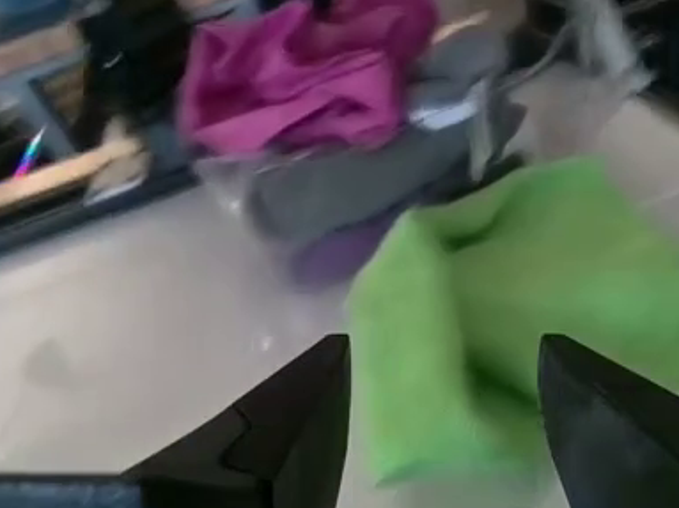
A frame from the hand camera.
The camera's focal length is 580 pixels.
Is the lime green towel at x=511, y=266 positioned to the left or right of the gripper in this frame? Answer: right
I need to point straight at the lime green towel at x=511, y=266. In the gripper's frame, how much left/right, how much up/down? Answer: Right: 4.5 centimetres and down: 4.3 centimetres.
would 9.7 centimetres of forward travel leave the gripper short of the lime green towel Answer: Yes.
